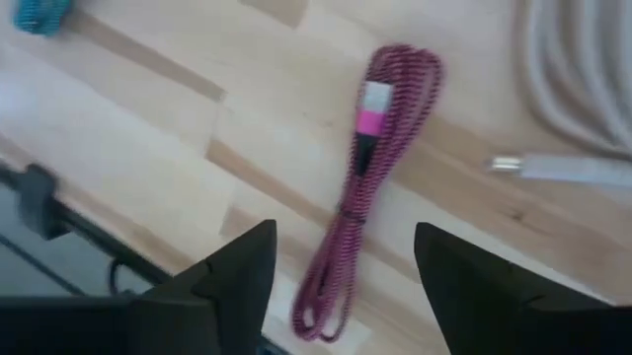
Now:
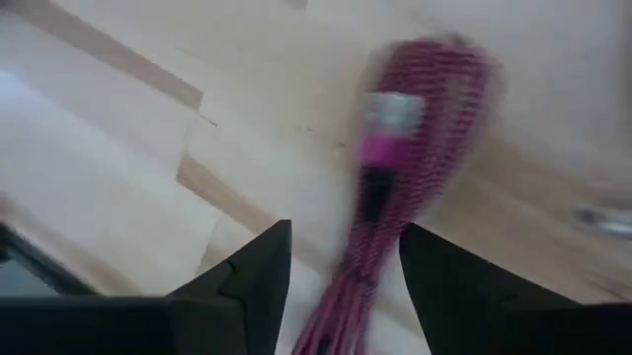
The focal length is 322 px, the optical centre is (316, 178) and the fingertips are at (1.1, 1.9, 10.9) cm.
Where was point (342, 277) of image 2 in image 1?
[338, 226]
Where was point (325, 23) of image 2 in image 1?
[318, 40]
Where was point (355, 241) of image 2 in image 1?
[348, 193]
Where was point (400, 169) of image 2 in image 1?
[380, 134]
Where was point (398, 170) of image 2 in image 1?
[379, 135]
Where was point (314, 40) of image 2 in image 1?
[310, 52]
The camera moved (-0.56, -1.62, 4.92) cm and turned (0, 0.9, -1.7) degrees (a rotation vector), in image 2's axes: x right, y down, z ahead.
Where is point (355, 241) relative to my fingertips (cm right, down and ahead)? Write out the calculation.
Same point in image 1: (348, 193)
Lens distortion: small
Corrected for the turn = (348, 193) rotated by (0, -0.9, 1.7) degrees = (342, 194)
Disparity in y = 194 - 241 = -47 px
Pixels from centre = 194 - 178 = 16 px
Depth = (focal length × move down - pixels from centre × move ahead) / disparity = (322 × (-1.62) - 16 × 4.92) / (-47) = (-521.64 - 78.72) / (-47) = -600.36 / (-47) = 12.8 cm
Right of the camera = (x - centre x) × depth / focal length = (355 - 316) × 12.8 / 322 = 1.6 cm
Down from the camera = (y - centre y) × depth / focal length = (241 - 178) × 12.8 / 322 = 2.5 cm
Offset = (right, down, depth) - fingertips = (1.6, 2.5, 12.8) - (1.1, 1.9, 10.9) = (0.5, 0.6, 1.9) cm
If I closed now, would that point be between the fingertips? no
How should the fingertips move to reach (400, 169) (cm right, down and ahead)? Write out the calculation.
Same point in image 1: (380, 134)
Lens distortion: small
Corrected for the turn = (380, 134) rotated by (0, -0.9, 1.7) degrees = (376, 136)
Disparity in y = 136 - 169 = -33 px
Pixels from centre = 136 - 178 = -42 px
Depth = (focal length × move down - pixels from centre × move ahead) / disparity = (322 × (-1.62) - (-42) × 4.92) / (-33) = (-521.64 - (-206.64)) / (-33) = -315 / (-33) = 9.5 cm
Right of the camera = (x - centre x) × depth / focal length = (400 - 316) × 9.5 / 322 = 2.5 cm
Down from the camera = (y - centre y) × depth / focal length = (169 - 178) × 9.5 / 322 = -0.3 cm
Offset = (right, down, depth) - fingertips = (2.5, -0.3, 9.5) - (1.1, 1.9, 10.9) = (1.4, -2.2, -1.4) cm
If I closed now, would that point be between the fingertips? no
